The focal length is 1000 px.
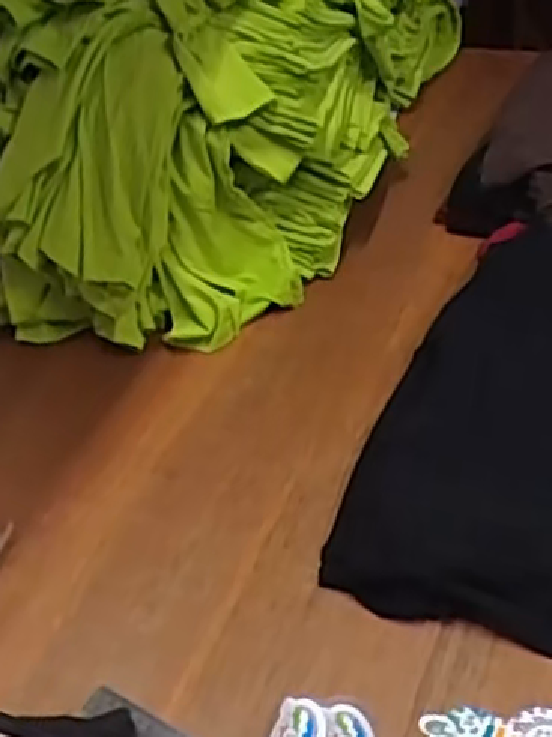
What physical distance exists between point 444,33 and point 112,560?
3.529 ft

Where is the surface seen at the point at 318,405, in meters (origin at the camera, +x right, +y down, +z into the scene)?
(0.044, 0.038, 1.047)

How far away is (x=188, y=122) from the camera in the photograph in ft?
3.462

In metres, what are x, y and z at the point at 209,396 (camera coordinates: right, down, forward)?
(-0.068, 0.029, 1.053)

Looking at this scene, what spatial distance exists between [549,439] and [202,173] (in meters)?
0.473

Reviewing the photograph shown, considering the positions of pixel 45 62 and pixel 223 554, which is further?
pixel 45 62

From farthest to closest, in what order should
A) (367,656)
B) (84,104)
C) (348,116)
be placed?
1. (348,116)
2. (84,104)
3. (367,656)

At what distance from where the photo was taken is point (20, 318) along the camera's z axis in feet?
3.759

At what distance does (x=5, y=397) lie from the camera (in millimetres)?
1078

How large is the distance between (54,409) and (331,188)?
410 mm

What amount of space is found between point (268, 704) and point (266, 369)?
407 millimetres

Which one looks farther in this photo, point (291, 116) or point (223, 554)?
point (291, 116)

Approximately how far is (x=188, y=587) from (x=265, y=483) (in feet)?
0.413

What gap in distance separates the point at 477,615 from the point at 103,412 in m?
0.478

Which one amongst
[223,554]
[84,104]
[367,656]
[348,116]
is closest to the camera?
[367,656]

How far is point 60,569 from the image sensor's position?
89.6cm

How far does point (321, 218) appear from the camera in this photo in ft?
3.903

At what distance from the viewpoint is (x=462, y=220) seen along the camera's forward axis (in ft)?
4.105

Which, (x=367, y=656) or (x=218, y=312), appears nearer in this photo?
(x=367, y=656)

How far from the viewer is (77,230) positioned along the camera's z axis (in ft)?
3.470

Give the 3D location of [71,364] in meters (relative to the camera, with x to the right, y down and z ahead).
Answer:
(-0.227, -0.004, 1.136)

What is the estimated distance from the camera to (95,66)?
3.502ft

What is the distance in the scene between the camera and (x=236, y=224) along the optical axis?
3.757ft
